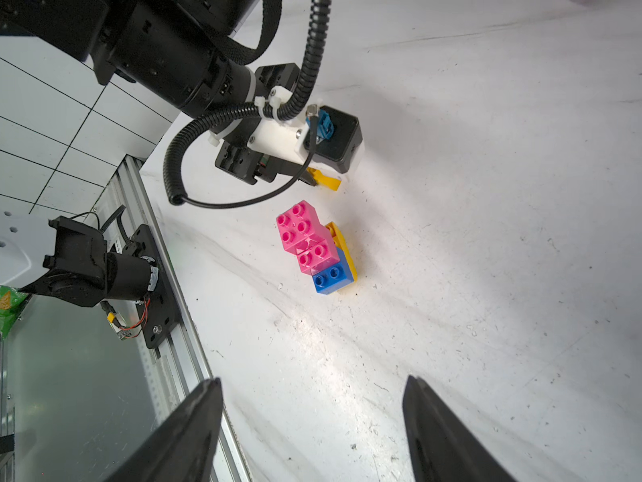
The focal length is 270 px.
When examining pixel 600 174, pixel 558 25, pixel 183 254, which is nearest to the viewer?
pixel 600 174

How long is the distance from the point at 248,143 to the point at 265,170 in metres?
0.027

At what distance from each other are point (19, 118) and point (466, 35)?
26.78 inches

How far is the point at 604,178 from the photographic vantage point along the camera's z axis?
0.203 metres

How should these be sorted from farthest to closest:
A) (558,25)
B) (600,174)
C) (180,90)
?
(558,25)
(600,174)
(180,90)

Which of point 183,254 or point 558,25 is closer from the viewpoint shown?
point 558,25

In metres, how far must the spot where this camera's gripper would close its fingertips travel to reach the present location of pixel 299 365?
0.199

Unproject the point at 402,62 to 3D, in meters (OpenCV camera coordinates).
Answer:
(0.091, -0.187, 0.306)

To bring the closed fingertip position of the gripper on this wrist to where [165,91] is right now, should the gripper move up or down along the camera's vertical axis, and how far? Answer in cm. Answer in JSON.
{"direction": "up", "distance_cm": 14.7}

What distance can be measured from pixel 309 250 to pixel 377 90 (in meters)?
0.199

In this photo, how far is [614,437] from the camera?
173mm

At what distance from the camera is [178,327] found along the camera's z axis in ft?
1.237

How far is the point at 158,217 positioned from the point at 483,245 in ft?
1.597

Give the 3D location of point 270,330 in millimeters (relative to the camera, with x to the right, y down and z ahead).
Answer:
(-59, 95, 307)

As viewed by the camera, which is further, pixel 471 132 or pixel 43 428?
pixel 43 428

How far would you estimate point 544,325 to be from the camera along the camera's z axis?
200 mm

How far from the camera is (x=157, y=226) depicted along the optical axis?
46.5cm

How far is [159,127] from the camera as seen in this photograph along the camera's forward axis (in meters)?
0.571

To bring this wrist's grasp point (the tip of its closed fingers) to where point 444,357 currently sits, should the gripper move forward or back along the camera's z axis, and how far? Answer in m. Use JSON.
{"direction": "forward", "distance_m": 0.128}

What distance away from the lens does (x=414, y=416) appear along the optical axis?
0.090 m

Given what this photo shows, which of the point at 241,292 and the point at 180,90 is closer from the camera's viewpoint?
the point at 180,90

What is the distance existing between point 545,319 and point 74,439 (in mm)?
665

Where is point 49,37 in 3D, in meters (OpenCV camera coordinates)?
(-0.145, -0.102, 0.139)

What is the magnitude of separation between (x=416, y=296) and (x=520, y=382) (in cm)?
8.8

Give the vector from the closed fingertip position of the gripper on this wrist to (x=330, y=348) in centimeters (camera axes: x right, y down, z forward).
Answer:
(1.1, 4.9, 17.4)

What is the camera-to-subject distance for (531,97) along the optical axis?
238mm

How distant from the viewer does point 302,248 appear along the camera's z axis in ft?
0.776
